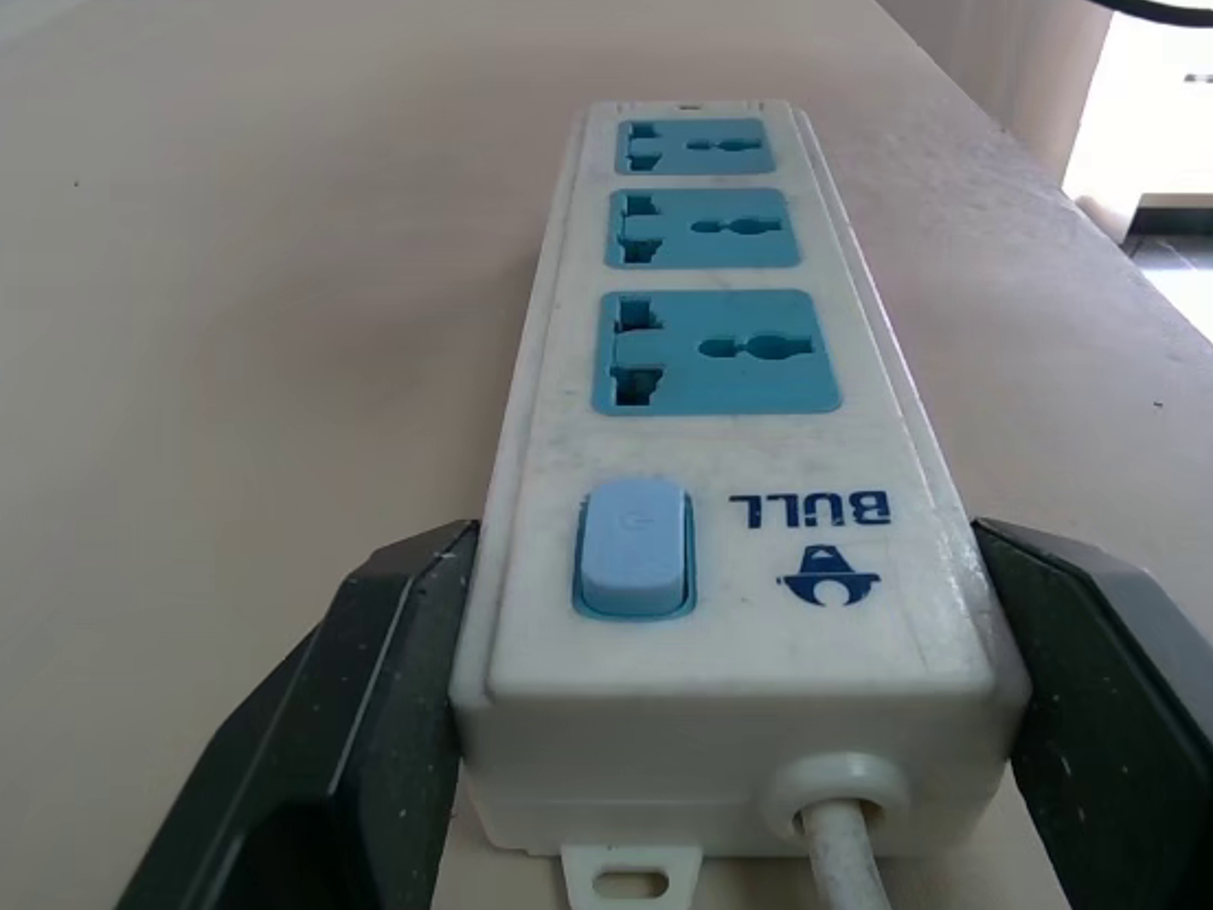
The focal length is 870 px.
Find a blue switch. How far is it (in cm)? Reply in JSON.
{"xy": [632, 544], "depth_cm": 9.2}
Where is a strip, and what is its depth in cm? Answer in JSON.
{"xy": [722, 507], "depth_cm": 10.1}
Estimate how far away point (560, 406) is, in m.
0.117
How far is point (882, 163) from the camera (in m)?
0.266
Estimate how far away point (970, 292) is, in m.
0.208
